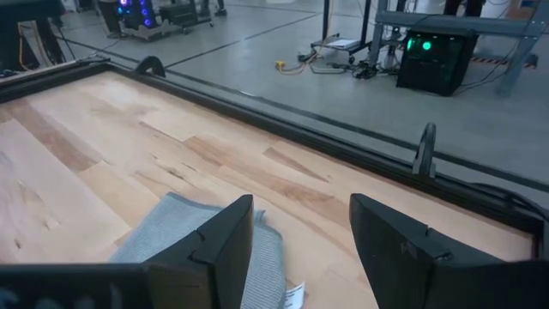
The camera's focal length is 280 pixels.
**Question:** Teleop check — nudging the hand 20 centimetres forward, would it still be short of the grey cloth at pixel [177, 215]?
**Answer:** No

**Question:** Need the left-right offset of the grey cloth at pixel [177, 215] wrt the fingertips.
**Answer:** Left 110 millimetres

